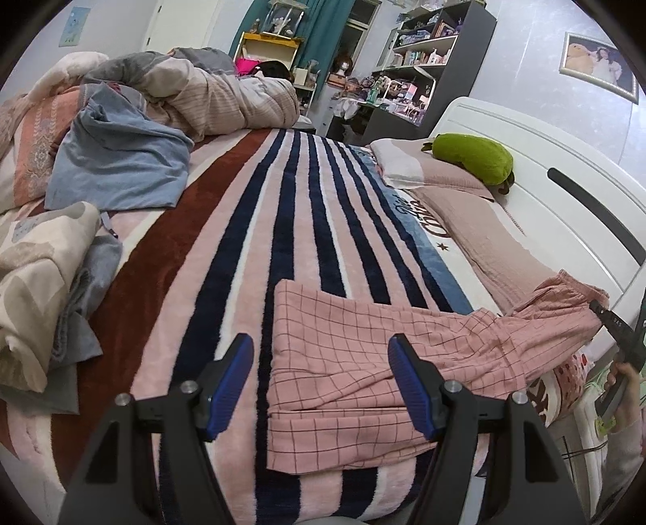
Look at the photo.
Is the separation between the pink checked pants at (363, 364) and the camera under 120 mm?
no
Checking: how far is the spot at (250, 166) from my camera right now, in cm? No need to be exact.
about 57 cm
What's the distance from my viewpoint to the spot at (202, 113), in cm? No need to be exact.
about 53 cm
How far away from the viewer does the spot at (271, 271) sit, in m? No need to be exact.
about 0.30 m
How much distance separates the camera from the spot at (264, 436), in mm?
about 155 mm
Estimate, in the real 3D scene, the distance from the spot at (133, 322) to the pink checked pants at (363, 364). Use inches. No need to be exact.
about 9 in
